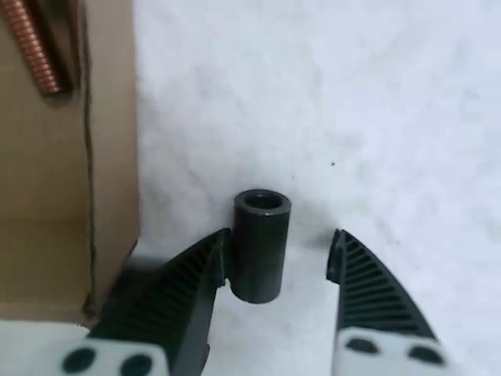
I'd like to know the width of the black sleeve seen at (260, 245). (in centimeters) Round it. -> roughly 2cm
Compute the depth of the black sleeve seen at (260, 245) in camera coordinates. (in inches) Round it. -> roughly 4in
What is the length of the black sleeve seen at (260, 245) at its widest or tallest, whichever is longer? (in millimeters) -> roughly 39mm
